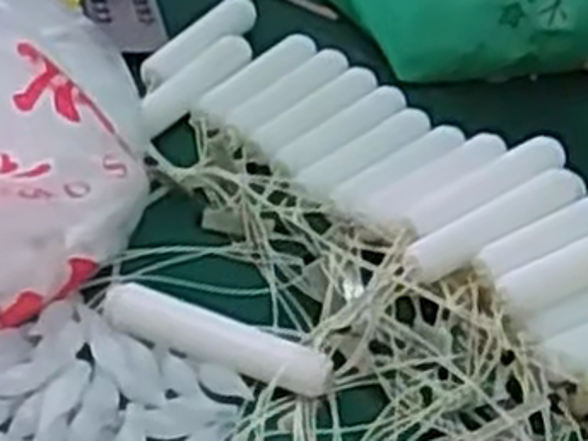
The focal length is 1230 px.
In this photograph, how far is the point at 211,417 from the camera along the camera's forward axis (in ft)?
1.48

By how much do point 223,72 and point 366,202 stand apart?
0.13 m

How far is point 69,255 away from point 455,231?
155 mm

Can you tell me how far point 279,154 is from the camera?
582mm

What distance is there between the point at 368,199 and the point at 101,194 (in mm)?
117

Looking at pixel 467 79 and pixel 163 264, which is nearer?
pixel 163 264

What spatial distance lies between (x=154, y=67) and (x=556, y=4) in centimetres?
20.4

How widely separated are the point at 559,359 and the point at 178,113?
236 millimetres

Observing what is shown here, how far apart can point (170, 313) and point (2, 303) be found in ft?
0.21

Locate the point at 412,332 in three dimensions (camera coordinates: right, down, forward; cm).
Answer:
(4.7, 4.4, 48.0)

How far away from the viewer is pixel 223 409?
0.46 metres

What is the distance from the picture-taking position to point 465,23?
636 mm

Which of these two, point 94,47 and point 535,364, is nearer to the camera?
point 535,364

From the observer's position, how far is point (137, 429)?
444mm

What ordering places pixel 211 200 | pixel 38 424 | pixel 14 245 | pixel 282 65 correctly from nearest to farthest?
pixel 38 424 < pixel 14 245 < pixel 211 200 < pixel 282 65

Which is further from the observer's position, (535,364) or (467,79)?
(467,79)

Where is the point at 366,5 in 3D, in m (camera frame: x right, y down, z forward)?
(0.040, -0.116, 0.676)

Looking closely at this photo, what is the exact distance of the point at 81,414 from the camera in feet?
1.46

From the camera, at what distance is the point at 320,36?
66.3cm

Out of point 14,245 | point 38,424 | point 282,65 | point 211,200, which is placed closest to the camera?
point 38,424

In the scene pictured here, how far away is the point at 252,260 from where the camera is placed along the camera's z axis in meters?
0.53

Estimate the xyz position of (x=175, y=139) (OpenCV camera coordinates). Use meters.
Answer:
(-0.057, -0.039, 0.602)

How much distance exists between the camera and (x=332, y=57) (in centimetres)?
64.5
